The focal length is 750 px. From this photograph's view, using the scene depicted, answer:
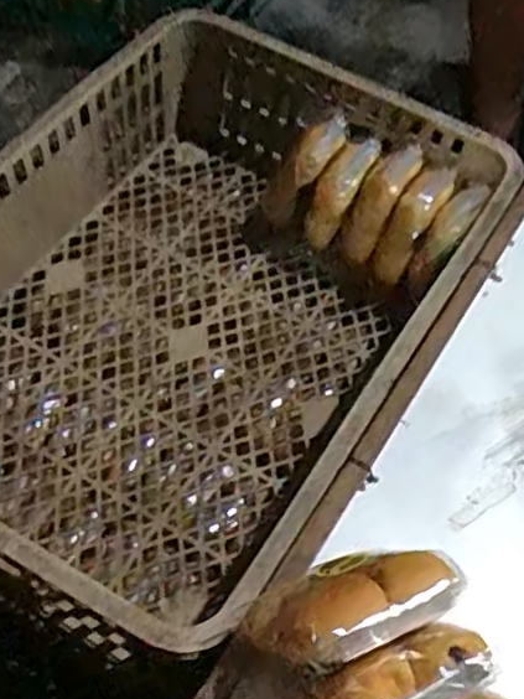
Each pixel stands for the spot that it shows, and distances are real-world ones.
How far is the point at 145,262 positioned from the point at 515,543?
1.643ft

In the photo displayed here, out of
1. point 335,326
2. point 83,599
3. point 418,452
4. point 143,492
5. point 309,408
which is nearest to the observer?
point 83,599

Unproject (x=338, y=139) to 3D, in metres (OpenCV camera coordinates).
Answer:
(0.077, -0.206, 0.820)

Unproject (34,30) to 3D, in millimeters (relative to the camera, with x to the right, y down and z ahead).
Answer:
(-353, -476, 1247)

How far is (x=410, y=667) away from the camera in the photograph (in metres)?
0.36

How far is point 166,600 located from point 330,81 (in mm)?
556

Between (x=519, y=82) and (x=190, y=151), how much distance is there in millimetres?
463

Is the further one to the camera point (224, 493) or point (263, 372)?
point (263, 372)

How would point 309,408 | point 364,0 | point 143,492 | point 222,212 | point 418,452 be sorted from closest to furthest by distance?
point 418,452
point 143,492
point 309,408
point 222,212
point 364,0

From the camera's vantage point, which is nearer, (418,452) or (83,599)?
(83,599)

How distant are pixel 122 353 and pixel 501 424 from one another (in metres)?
0.38

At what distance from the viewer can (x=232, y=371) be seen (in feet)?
2.50

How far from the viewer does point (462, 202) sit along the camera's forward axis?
0.77 meters

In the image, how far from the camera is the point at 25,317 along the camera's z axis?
2.554 ft

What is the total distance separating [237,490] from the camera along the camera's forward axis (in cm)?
67.9

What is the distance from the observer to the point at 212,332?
78.7 centimetres

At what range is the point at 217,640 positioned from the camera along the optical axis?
0.46 m

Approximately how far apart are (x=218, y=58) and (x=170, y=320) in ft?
1.04

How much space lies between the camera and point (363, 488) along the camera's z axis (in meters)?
0.53

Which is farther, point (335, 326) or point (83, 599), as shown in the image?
point (335, 326)

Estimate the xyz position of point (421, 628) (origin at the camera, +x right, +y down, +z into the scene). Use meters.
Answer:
(0.084, 0.147, 0.376)

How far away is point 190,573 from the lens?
2.046ft

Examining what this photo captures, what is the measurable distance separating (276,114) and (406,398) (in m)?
0.43
